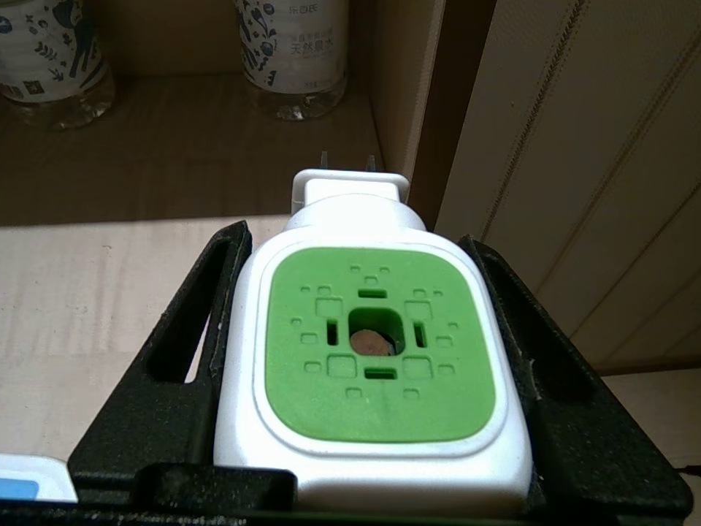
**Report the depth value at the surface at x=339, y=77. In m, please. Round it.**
The camera is 0.30 meters from the surface at x=339, y=77.

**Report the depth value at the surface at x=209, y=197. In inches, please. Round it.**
I'd estimate 10 inches.

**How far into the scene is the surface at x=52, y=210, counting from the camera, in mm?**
Its depth is about 258 millimeters.

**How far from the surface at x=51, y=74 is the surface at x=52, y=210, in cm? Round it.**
Estimated: 8 centimeters.

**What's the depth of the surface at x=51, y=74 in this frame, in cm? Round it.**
27 centimeters from the camera.

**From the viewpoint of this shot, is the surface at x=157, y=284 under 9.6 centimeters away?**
No.

